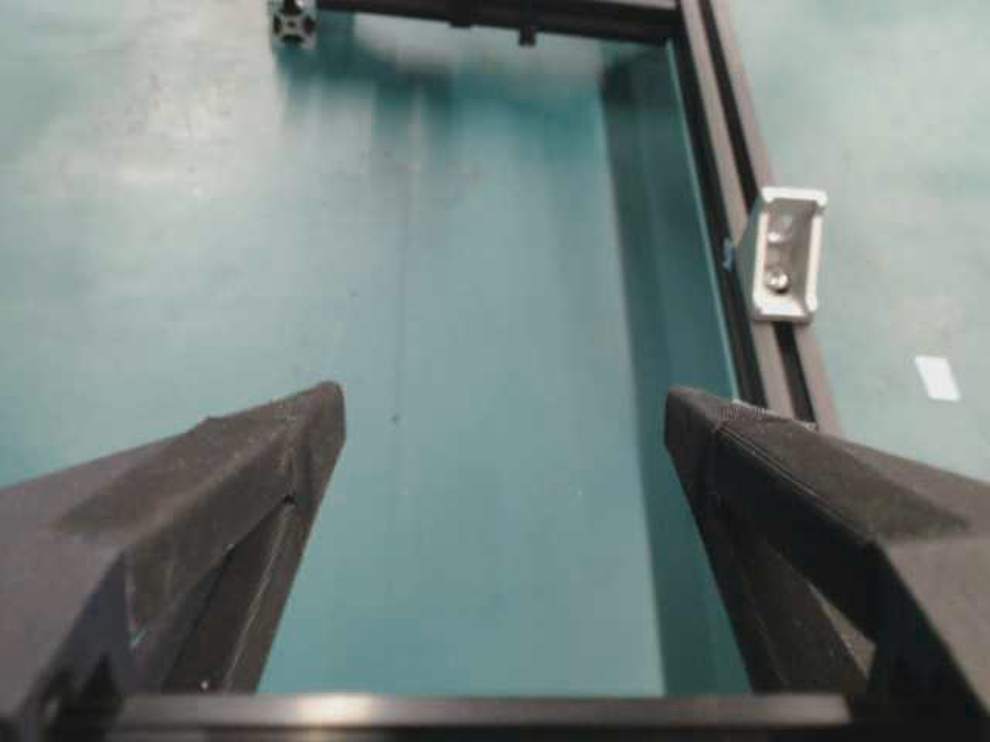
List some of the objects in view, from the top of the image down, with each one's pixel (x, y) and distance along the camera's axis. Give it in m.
- silver metal corner bracket: [777, 257]; 0.299 m
- white paper piece: [936, 374]; 0.332 m

